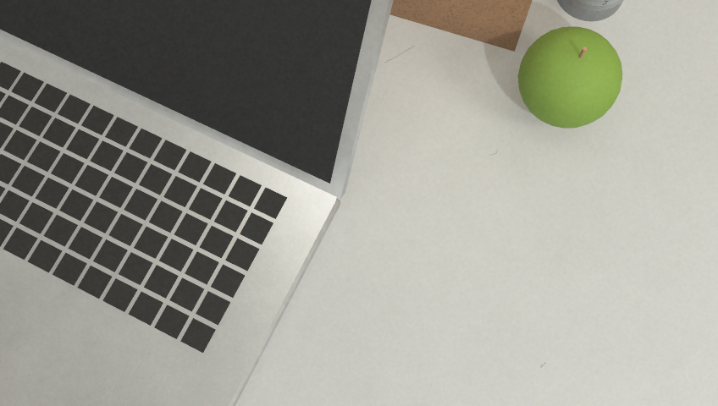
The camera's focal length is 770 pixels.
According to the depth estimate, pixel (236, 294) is 48.5 cm from the camera.
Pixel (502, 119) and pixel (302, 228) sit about 15.5 cm from each other.
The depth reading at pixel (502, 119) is 52.4 cm.
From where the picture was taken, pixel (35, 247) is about 49.8 cm away.
